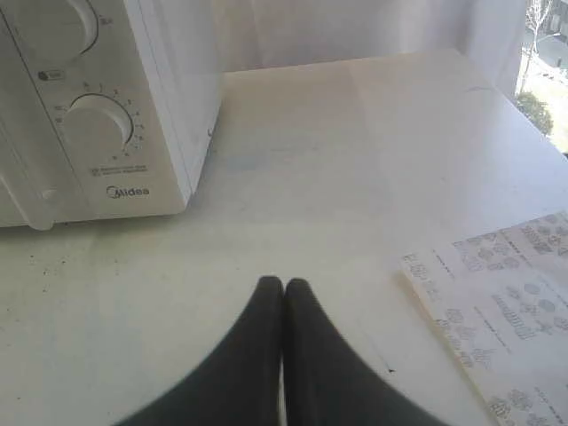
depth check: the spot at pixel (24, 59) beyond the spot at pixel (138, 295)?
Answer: No.
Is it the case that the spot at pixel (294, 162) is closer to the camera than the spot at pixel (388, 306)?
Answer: No.
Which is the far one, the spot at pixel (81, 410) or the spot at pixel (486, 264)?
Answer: spot at pixel (486, 264)
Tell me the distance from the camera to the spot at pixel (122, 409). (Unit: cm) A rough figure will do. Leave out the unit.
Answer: 28
